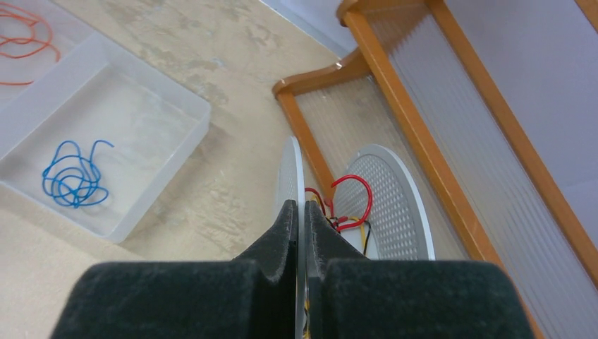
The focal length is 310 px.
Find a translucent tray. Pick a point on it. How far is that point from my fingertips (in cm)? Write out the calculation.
Where the fingertips would meet: at (301, 205), depth ~ 15.0 cm
Translucent tray: at (100, 97), depth ~ 35.7 cm
Ahead = object depth - fingertip depth = 35.7 - 15.0 = 20.7 cm
Right of the fingertips ~ -23.9 cm
Down from the fingertips ~ -10.6 cm
Total distance = sqrt(ahead**2 + right**2 + down**2) = sqrt(20.7**2 + (-23.9)**2 + (-10.6)**2) = 33.3 cm
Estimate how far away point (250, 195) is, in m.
0.380
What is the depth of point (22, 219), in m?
0.299
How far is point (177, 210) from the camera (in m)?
0.348
